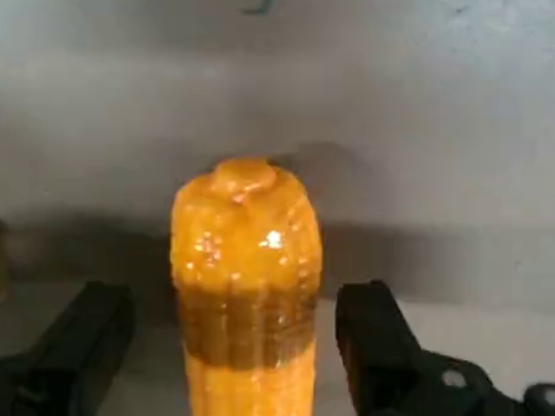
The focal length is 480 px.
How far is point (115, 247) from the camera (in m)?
0.184
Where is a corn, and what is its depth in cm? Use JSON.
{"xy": [245, 286], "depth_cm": 12.9}
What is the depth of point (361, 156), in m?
0.160
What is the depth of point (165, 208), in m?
0.176
